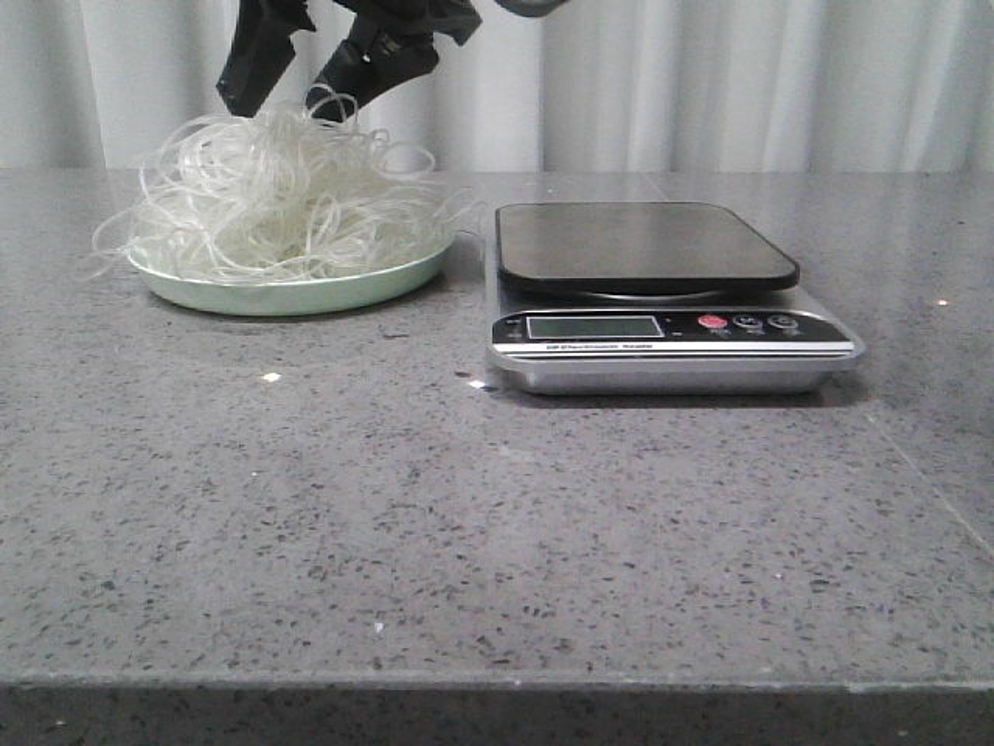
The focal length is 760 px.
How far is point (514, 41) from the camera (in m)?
0.72
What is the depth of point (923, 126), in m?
0.74
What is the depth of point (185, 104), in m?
0.77
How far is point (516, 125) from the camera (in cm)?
74.4
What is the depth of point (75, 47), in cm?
81.3
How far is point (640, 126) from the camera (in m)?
0.75
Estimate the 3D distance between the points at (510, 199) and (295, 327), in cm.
44.2
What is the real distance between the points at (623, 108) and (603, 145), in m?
0.05
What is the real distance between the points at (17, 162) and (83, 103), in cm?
10.3
